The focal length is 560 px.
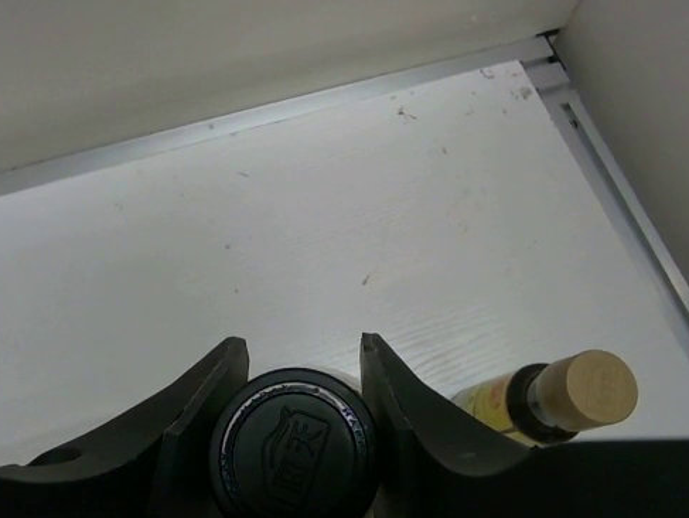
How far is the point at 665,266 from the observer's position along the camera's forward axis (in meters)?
0.422

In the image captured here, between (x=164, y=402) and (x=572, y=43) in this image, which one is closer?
(x=164, y=402)

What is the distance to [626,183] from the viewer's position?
17.55 inches

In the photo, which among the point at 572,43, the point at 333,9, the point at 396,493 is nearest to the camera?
the point at 396,493

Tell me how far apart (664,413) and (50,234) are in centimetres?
42.4

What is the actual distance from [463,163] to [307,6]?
0.513 feet

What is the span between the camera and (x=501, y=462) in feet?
0.217

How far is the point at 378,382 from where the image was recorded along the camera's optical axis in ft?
0.351

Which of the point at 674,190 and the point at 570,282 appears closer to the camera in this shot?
the point at 570,282

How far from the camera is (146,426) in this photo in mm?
84

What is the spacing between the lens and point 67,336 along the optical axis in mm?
346

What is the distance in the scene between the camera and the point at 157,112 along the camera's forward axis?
1.360ft

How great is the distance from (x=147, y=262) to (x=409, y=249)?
179mm

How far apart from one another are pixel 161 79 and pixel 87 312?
0.550 ft

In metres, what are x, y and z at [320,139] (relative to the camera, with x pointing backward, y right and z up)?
(-0.419, -0.018, 0.089)

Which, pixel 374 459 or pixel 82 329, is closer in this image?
pixel 374 459

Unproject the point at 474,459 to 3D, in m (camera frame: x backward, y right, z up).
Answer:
(-0.069, 0.016, -0.025)

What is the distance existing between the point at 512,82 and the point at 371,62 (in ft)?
0.376

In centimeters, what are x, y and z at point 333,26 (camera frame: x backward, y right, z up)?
(-40.1, -0.8, 16.6)

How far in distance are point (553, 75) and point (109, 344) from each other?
0.410 meters

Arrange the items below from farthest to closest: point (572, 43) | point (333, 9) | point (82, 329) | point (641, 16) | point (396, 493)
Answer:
point (572, 43)
point (641, 16)
point (333, 9)
point (82, 329)
point (396, 493)

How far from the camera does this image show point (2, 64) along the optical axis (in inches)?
12.81

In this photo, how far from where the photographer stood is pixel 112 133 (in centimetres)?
41.2
